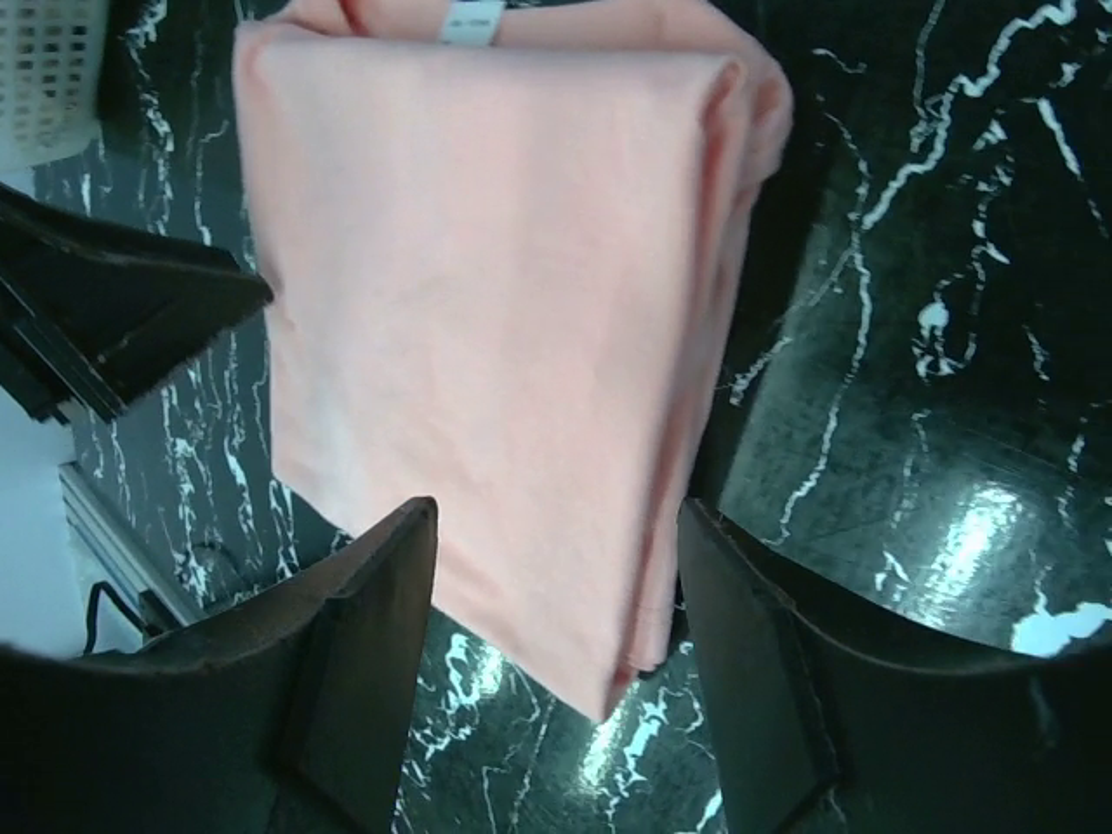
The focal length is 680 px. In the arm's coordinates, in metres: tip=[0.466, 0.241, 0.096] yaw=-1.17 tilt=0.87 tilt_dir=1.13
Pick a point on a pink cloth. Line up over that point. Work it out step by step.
Pink cloth: pixel (499, 230)
Going straight down, the gripper lands at: (724, 430)
Error right in the image ≈ -0.060 m
Error up in the image ≈ 0.061 m
Image right, in the arm's axes = (cos(yaw), sin(yaw)) = (cos(-1.17), sin(-1.17)) = (0.390, -0.921)
Image up, in the arm's axes = (-sin(yaw), cos(yaw)) = (0.921, 0.390)
Move = error right · image right + error up · image up = -0.060 · (0.390, -0.921) + 0.061 · (0.921, 0.390) = (0.033, 0.079) m
Target = tip + move = (0.466, 0.241) + (0.033, 0.079) = (0.499, 0.320) m
Distance to move = √(0.033² + 0.079²) = 0.086 m
Lined up to begin with (within 0.02 m)? 0.086 ≥ 0.02, so no
